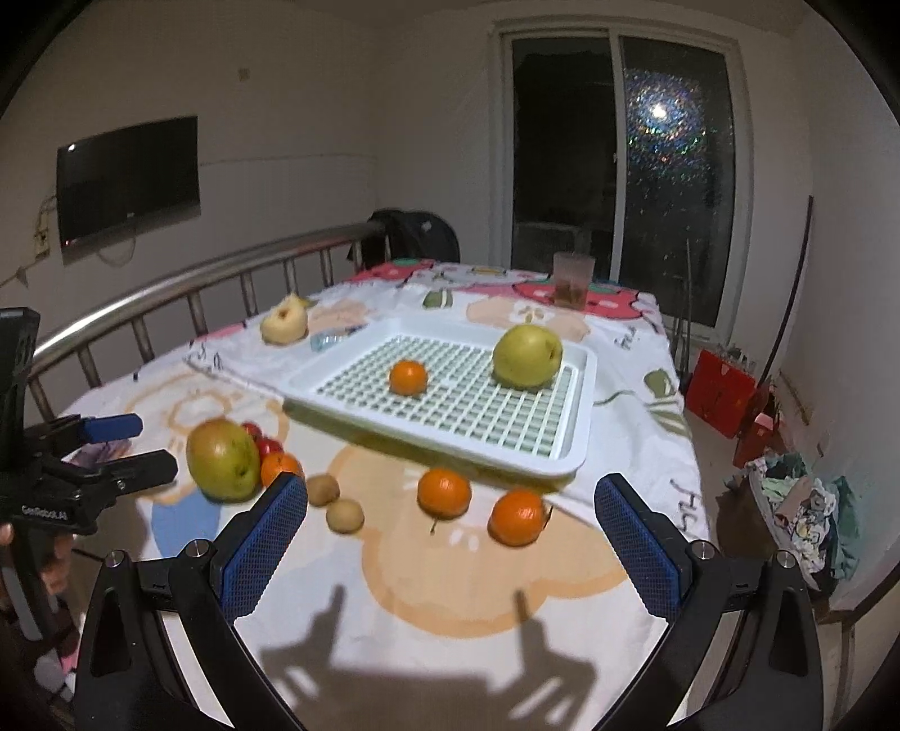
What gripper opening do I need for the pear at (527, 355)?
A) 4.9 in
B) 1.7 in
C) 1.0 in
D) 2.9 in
D) 2.9 in

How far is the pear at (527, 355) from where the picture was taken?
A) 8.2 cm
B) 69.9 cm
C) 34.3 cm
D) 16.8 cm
C) 34.3 cm

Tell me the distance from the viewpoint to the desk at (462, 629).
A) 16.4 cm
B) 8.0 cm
A) 16.4 cm

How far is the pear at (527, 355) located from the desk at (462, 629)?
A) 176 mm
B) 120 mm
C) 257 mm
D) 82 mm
C) 257 mm

